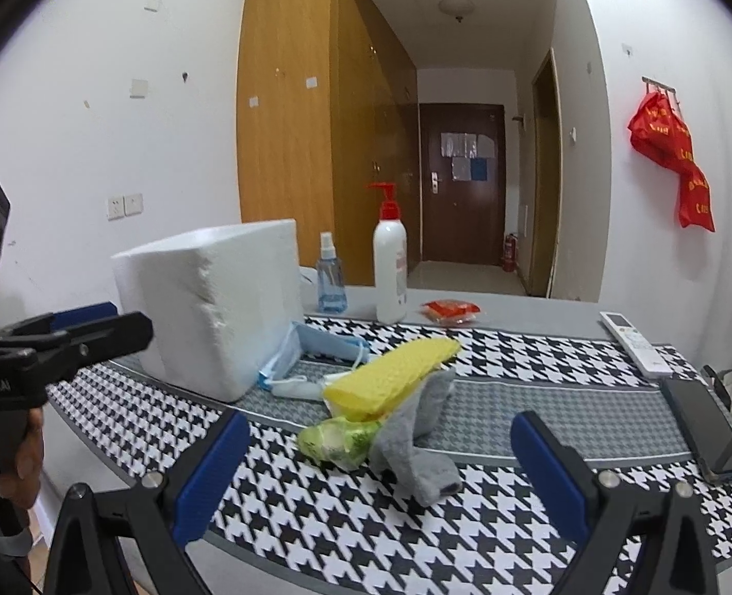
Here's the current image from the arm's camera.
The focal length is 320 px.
Input: Compare the depth of the grey sock located at <400, 441> and the crumpled green wrapper located at <334, 436>. Which is farther?
Output: The crumpled green wrapper is more distant.
Input: What's the depth of point <342, 439> in this frame?
Output: It's 7.9 inches away.
Input: Distance, point <433, 141> to the grey sock located at <400, 441>?
Output: Somewhere around 155.0 inches.
Input: Is it the case that point <504, 428> is closer to the camera than point <508, 292>?
Output: yep
Input: Is the camera more than 60 inches away from point <433, 141>?
Output: yep
